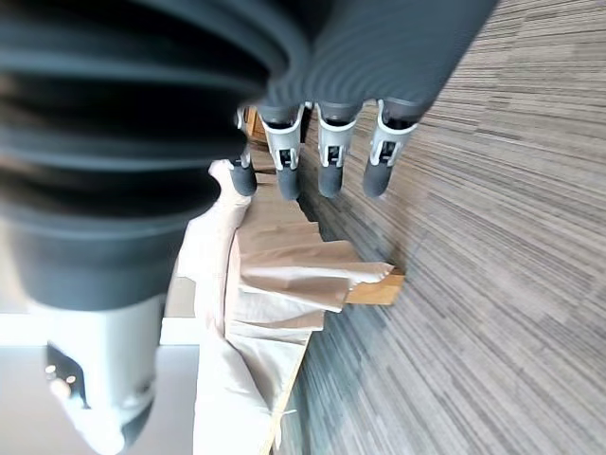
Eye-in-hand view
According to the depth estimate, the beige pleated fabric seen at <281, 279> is 0.838 meters from the camera.
